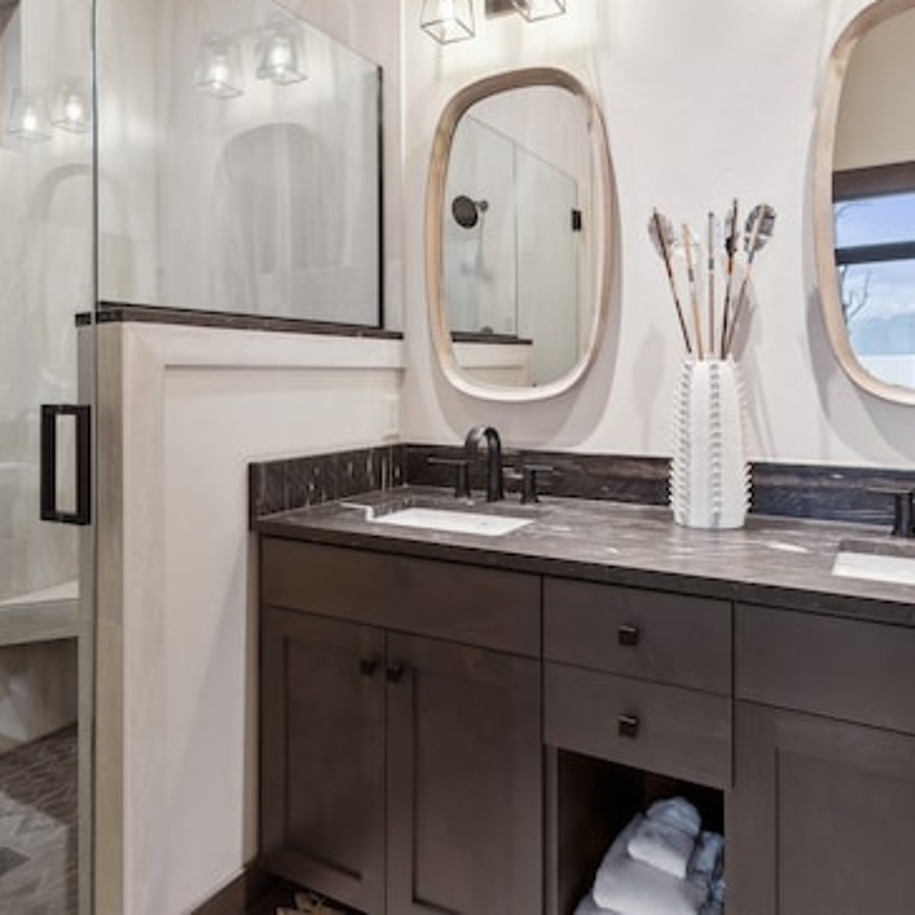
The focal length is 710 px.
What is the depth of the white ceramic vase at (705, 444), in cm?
157.0
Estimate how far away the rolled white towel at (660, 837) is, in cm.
145.2
